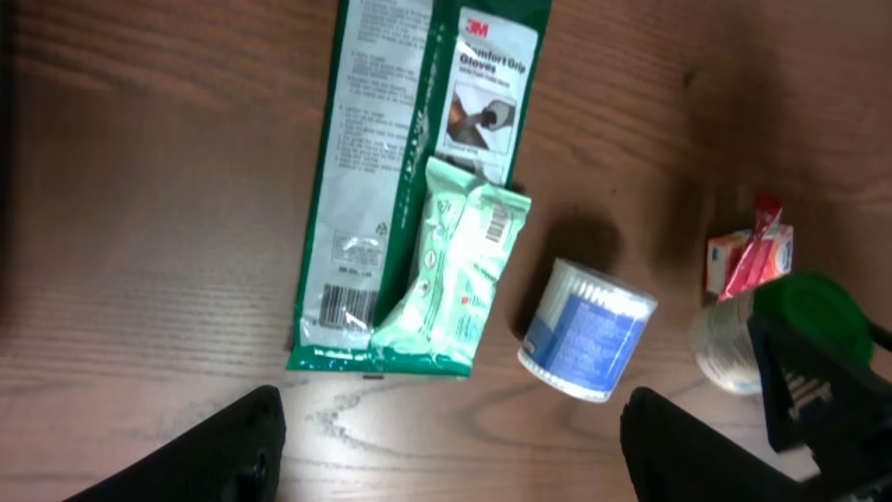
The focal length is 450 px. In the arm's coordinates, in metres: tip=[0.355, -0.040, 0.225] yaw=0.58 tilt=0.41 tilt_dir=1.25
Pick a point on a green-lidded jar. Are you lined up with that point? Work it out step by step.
Green-lidded jar: at (803, 299)
Spot straight below the gripper: (339, 237)
Error right in the image: about 0.267 m
Error up in the image: about -0.030 m
Image right, in the arm's axes = (cos(yaw), sin(yaw)) = (cos(0.58), sin(0.58)) = (0.836, 0.548)
Image up, in the arm's axes = (-sin(yaw), cos(yaw)) = (-0.548, 0.836)
Move = error right * image right + error up * image up = 0.267 * (0.836, 0.548) + (-0.030) * (-0.548, 0.836) = (0.240, 0.121) m
New position = tip + move = (0.355, -0.040) + (0.240, 0.121) = (0.595, 0.081) m
Length of the move = sqrt(0.240^2 + 0.121^2) = 0.269 m
Lined up (within 0.02 m)? 0.269 >= 0.02, so no
